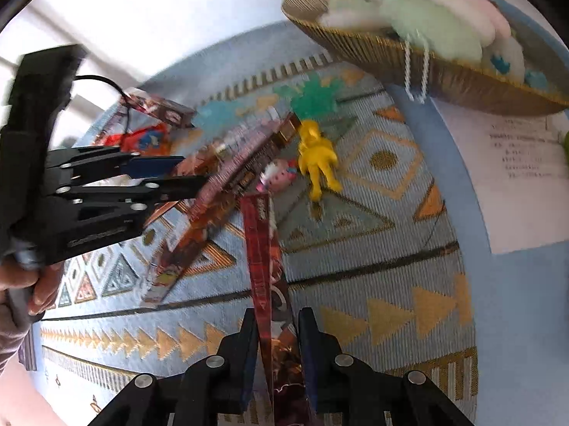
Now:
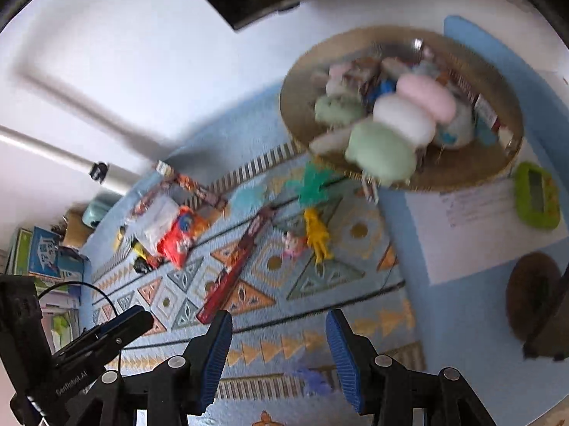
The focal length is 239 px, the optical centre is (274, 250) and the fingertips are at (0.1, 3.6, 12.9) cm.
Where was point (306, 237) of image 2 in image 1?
[297, 155]
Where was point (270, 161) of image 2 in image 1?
[259, 81]
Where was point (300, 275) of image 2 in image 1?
[282, 217]
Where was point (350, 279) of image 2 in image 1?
[368, 231]
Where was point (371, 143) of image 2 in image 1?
[416, 7]
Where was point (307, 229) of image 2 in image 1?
[301, 145]
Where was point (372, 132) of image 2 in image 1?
out of view
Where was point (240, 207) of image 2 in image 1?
[210, 128]
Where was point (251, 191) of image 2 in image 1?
[227, 110]
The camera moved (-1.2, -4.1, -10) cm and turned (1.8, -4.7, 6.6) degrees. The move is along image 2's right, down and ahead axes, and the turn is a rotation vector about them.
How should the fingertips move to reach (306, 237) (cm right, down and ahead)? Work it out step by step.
Same point in image 1: (297, 155)
Lens distortion: small
With the camera's turn undone = (297, 155) rotated by (-1.8, 4.7, -6.6) degrees = (306, 160)
Disparity in y = 160 - 237 = -77 px
Pixels from centre = 160 - 250 = -90 px
Depth = (focal length * move down - pixels from centre * move ahead) / disparity = (239 * (-4.1) - (-90) * (-10)) / (-77) = (-979.9 - 900) / (-77) = -1879.9 / (-77) = 24.4 cm
Right of the camera = (x - centre x) * depth / focal length = (306 - 274) * 24.4 / 239 = 3.3 cm
Down from the camera = (y - centre y) * depth / focal length = (237 - 250) * 24.4 / 239 = -1.3 cm
Offset = (right, down, depth) - fingertips = (3.3, -1.3, 24.4) - (0.1, 3.6, 12.9) = (3.2, -4.9, 11.5) cm
Between the fingers? no
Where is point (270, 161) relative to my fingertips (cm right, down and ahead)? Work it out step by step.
Same point in image 1: (259, 81)
Lens distortion: too large to triangulate
Estimated depth ~ 29.7 cm
Right of the camera ~ -0.6 cm
Down from the camera ~ -11.7 cm
Offset = (right, down, depth) - fingertips = (-0.6, -11.7, 29.7) - (0.1, 3.6, 12.9) = (-0.7, -15.3, 16.8) cm
Between the fingers? no
